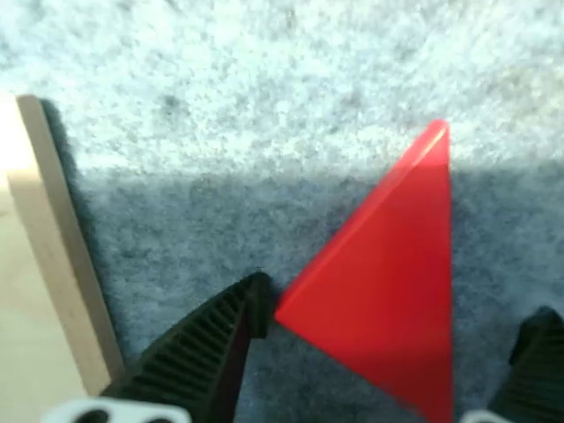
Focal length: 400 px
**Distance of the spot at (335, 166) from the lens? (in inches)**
about 4.1 in

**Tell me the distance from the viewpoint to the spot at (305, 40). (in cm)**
about 9.4 cm

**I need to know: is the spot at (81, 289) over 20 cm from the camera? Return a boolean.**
false

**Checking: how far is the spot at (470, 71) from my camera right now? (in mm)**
about 95 mm

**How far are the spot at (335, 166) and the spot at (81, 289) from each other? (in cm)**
about 7.8 cm

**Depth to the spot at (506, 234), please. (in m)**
about 0.109 m

